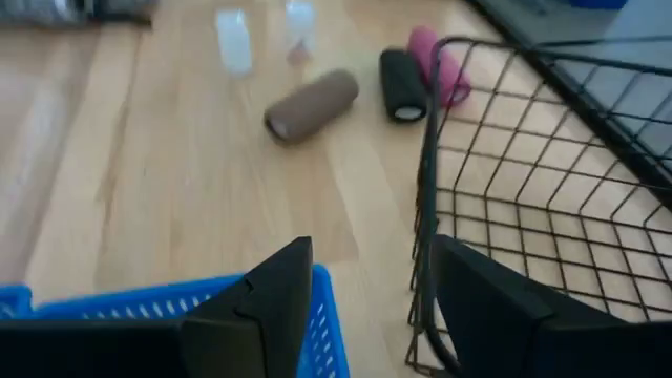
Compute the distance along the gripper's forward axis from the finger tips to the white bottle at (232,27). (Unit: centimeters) 29.5 centimeters
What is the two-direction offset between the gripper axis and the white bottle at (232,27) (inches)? 4.8 inches left, 3.6 inches up
